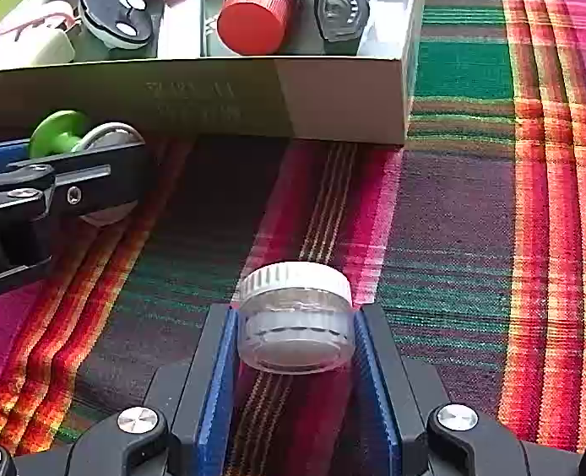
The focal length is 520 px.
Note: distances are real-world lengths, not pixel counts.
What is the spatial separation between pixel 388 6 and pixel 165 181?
4.92 inches

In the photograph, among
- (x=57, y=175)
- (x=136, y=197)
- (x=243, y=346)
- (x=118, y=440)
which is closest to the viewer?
(x=118, y=440)

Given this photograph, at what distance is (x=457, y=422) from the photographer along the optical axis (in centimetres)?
7.9

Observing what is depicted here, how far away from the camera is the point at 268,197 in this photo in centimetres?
16.5

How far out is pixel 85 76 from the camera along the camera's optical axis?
174mm

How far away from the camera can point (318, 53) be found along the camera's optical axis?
0.202 metres

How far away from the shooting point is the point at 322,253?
0.149 meters

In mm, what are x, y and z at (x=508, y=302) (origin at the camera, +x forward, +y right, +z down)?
(128, 57, 18)

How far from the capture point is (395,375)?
0.301ft

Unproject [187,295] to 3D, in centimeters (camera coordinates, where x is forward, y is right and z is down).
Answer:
(15.0, -3.1, 1.7)

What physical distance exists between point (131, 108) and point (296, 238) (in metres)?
0.084

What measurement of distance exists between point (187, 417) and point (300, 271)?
0.047m

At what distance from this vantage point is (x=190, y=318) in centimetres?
14.5

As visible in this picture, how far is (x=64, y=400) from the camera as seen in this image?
5.34 inches

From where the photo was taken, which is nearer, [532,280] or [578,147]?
[532,280]

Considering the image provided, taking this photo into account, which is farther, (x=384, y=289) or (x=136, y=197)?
(x=136, y=197)

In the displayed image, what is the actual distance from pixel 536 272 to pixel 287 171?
8.5 centimetres

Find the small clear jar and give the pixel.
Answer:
[293, 316]
